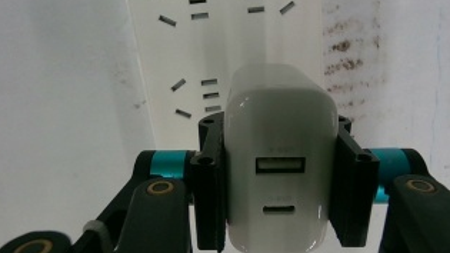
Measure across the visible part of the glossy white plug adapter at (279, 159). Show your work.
Actual size ≈ 3.0 cm
Endpoints: (227, 159), (332, 159)
Size in pixels = 332 − 227 = 105 px
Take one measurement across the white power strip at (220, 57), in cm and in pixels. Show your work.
Actual size ≈ 8.5 cm
Endpoints: (140, 57), (322, 57)
Size in pixels = 322 − 140 = 182 px
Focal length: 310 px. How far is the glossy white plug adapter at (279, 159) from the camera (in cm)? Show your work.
Depth = focal length × actual size / size in pixels = 310 × 3.0 / 105 = 8.9 cm
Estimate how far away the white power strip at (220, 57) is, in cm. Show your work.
Depth = focal length × actual size / size in pixels = 310 × 8.5 / 182 = 14.5 cm
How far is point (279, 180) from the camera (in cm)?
9.0
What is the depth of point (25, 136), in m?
0.171
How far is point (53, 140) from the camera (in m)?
0.174
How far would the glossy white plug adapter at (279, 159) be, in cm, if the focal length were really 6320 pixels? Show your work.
Depth = focal length × actual size / size in pixels = 6320 × 3.0 / 105 = 180.6 cm
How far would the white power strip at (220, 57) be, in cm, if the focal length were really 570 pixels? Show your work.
Depth = focal length × actual size / size in pixels = 570 × 8.5 / 182 = 26.6 cm
